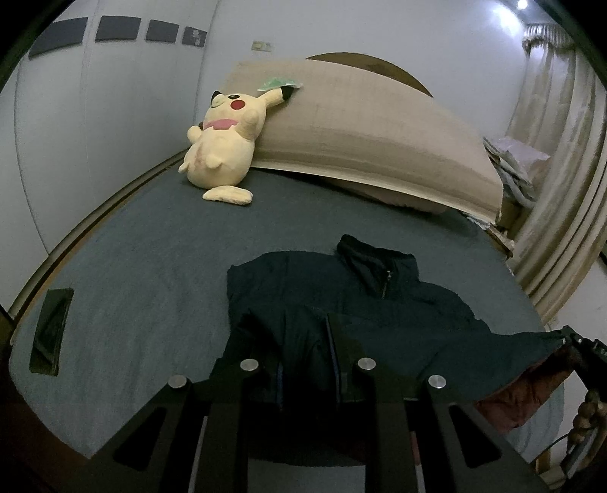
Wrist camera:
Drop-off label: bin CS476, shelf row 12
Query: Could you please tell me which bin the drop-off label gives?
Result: The drop-off label gives bin CS476.
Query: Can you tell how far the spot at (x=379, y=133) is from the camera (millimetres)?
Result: 585 mm
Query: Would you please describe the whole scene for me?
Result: The photo shows a bed with a grey-blue cover, with a dark garment spread out on it and a pale yellow plush toy near the far end. A long beige padded piece stands along the back, with pale panels on the left and light curtains on the right. Black gripper parts are visible at the bottom and right edges.
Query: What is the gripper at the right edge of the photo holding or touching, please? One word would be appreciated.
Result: Garment
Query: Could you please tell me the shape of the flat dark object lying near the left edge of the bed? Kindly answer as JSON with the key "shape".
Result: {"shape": "rectangular"}
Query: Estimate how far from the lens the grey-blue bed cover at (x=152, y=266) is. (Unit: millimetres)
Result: 327 mm
